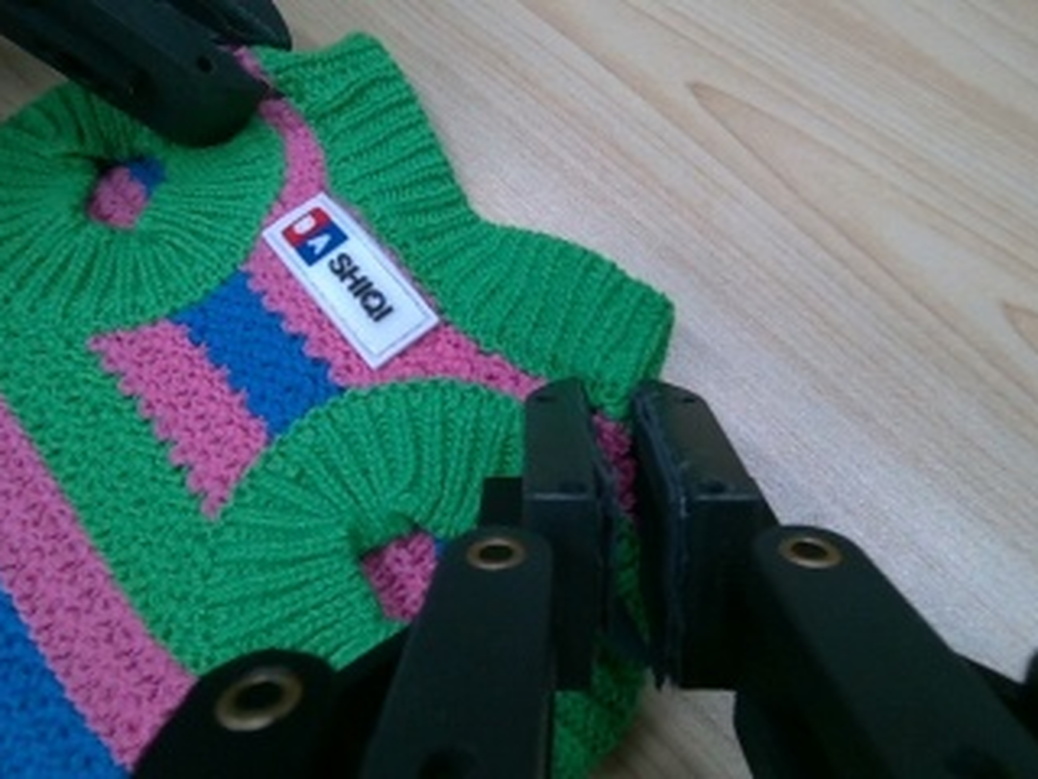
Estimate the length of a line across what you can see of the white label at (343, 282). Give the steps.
Actual span ≈ 1.4 cm
Opposite edges: (320, 302), (380, 252)
Apparent span = √((380 - 320)² + (302 - 252)²) = 78 px
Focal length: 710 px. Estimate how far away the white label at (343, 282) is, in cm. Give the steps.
Depth = focal length · actual span / apparent span = 710 · 1.4 / 78 = 12.7 cm
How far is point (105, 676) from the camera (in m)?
0.083
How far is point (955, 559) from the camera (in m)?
0.108
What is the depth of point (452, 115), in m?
0.153
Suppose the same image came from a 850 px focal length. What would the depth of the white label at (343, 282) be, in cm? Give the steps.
Depth = focal length · actual span / apparent span = 850 · 1.4 / 78 = 15.3 cm
